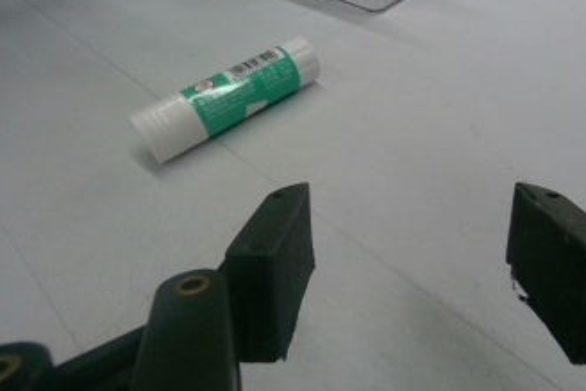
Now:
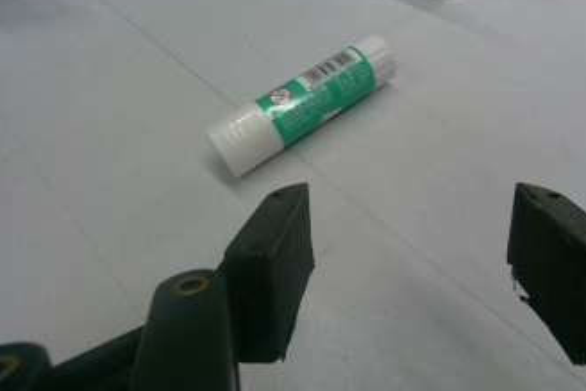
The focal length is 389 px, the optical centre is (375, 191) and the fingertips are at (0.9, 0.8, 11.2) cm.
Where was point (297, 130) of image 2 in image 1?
[220, 119]
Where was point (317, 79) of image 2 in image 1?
[240, 72]
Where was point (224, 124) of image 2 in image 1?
[147, 111]
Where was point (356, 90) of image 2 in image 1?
[279, 83]
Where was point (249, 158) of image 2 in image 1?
[172, 144]
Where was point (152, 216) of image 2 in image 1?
[73, 202]
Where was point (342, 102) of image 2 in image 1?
[266, 94]
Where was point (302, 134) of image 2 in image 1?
[228, 126]
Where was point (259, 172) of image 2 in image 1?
[183, 159]
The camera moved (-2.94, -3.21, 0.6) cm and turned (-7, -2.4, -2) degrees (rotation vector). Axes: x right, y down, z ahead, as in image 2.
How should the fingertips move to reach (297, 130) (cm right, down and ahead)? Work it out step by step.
Match in image 1: (220, 119)
Lens distortion: small
With the camera's turn undone = (220, 119) rotated by (7, 2.4, 2) degrees = (238, 65)
Shift in y = 65 - 130 = -65 px
Pixels from centre = 65 - 191 = -126 px
Depth = (focal length × move down - pixels from centre × move ahead) / shift = (389 × (-3.21) - (-126) × 0.6) / (-65) = (-1248.69 - (-75.6)) / (-65) = -1173.09 / (-65) = 18.0 cm
Right of the camera = (x - centre x) × depth / focal length = (297 - 375) × 18.0 / 389 = -3.6 cm
Down from the camera = (y - centre y) × depth / focal length = (130 - 191) × 18.0 / 389 = -2.8 cm
Offset = (right, down, depth) - fingertips = (-3.6, -2.8, 18.0) - (0.9, 0.8, 11.2) = (-4.5, -3.6, 6.8) cm
If I closed now, would that point be between the fingertips? no
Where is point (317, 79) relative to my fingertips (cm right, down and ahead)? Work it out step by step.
Match in image 1: (240, 72)
Lens distortion: small
With the camera's turn undone = (240, 72) rotated by (7, 2.4, 2) degrees = (257, 15)
Shift in y = 15 - 79 = -64 px
Pixels from centre = 15 - 191 = -176 px
Depth = (focal length × move down - pixels from centre × move ahead) / shift = (389 × (-3.21) - (-176) × 0.6) / (-64) = (-1248.69 - (-105.6)) / (-64) = -1143.09 / (-64) = 17.9 cm
Right of the camera = (x - centre x) × depth / focal length = (317 - 375) × 17.9 / 389 = -2.7 cm
Down from the camera = (y - centre y) × depth / focal length = (79 - 191) × 17.9 / 389 = -5.2 cm
Offset = (right, down, depth) - fingertips = (-2.7, -5.2, 17.9) - (0.9, 0.8, 11.2) = (-3.6, -6.0, 6.7) cm
If I closed now, would that point be between the fingertips? no
